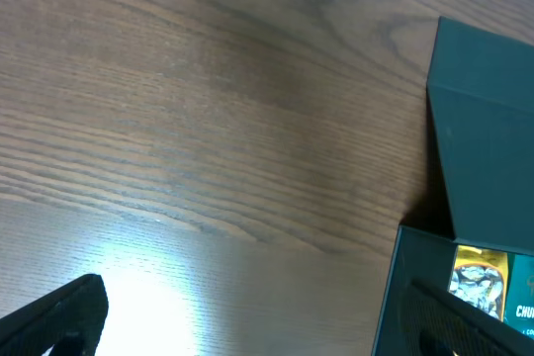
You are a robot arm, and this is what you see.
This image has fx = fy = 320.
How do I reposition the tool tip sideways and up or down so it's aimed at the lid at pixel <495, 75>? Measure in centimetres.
29.4 cm right; 1.6 cm up
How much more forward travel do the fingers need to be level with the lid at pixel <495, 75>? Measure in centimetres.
32.6 cm
